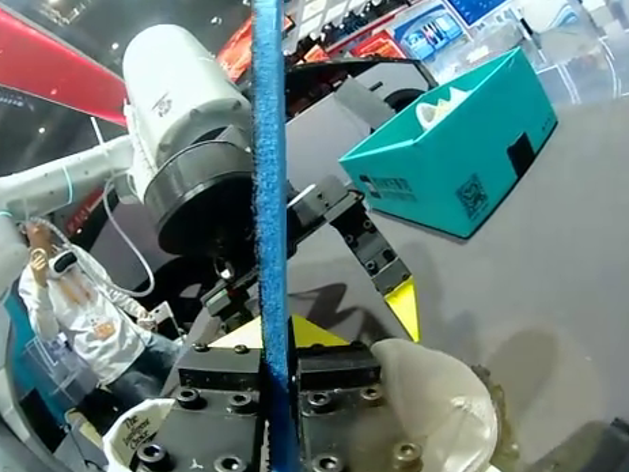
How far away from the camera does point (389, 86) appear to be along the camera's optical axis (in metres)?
2.49

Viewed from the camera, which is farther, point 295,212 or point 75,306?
point 75,306

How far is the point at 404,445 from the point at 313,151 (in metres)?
2.61

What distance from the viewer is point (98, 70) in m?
3.84

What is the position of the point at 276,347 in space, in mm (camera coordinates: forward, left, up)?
(83, 11, -34)

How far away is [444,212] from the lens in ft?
1.12

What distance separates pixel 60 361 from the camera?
1.32m

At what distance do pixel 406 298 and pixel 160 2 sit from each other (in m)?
6.56

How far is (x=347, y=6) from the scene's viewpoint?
5830mm

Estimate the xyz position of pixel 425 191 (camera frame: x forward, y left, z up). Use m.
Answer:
(0.352, -0.146, 0.055)

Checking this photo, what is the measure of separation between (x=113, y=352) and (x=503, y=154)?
1.52m

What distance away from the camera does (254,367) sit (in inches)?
2.92

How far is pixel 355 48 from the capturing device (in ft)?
19.61

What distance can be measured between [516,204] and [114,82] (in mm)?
6848

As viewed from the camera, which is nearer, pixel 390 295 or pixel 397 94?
pixel 390 295

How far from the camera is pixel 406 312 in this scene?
0.15 meters

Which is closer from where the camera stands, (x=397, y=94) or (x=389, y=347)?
(x=389, y=347)
